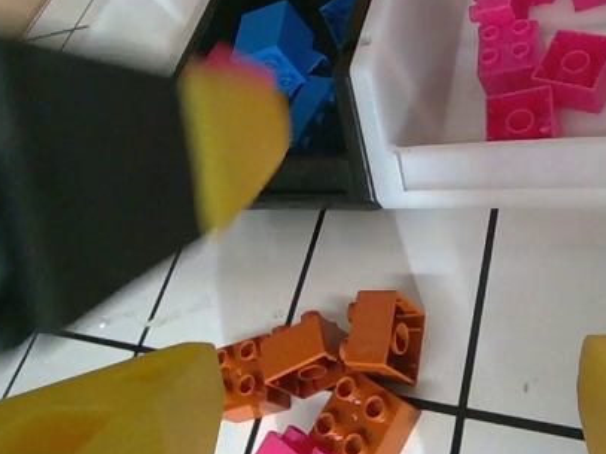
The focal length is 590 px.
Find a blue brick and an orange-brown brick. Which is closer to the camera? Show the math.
Blue brick: at (273, 26), depth ≈ 33.1 cm
Orange-brown brick: at (365, 423), depth ≈ 23.4 cm
Comparison: 23.4 < 33.1
Closer: orange-brown brick
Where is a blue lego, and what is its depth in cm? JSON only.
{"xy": [335, 11], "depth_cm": 38.5}
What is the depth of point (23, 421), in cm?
6.9
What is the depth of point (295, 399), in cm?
27.4
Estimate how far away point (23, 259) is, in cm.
10.1
